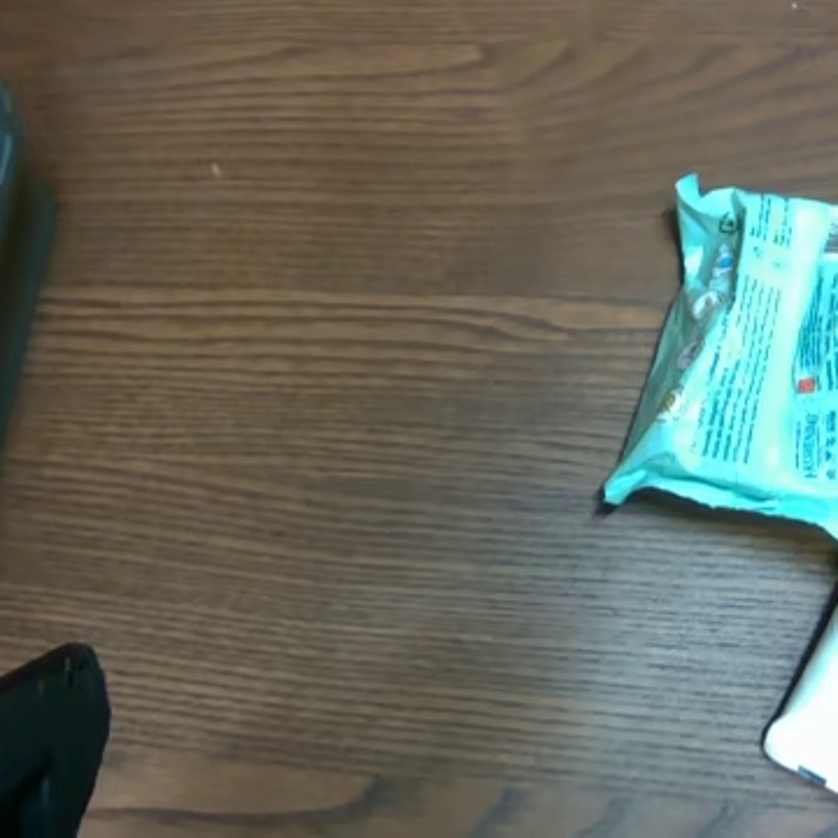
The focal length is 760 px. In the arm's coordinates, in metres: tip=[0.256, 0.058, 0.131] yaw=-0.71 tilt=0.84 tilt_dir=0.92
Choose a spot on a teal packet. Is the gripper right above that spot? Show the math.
Teal packet: at (750, 438)
Spot straight below the gripper: (522, 710)
Gap right in the picture ≈ 0.068 m
Gap up in the picture ≈ 0.074 m
Picture right, in the arm's axes = (cos(yaw), sin(yaw)) = (cos(-0.71), sin(-0.71)) = (0.758, -0.652)
Picture up, in the arm's axes = (-sin(yaw), cos(yaw)) = (0.652, 0.758)
Move = gap right × picture right + gap up × picture up = 0.068 × (0.758, -0.652) + 0.074 × (0.652, 0.758) = (0.100, 0.012) m
Goal = tip + move = (0.256, 0.058) + (0.100, 0.012) = (0.356, 0.070) m
Distance to move = √(0.100² + 0.012²) = 0.101 m
Lined up (within 0.02 m)? 0.101 ≥ 0.02, so no
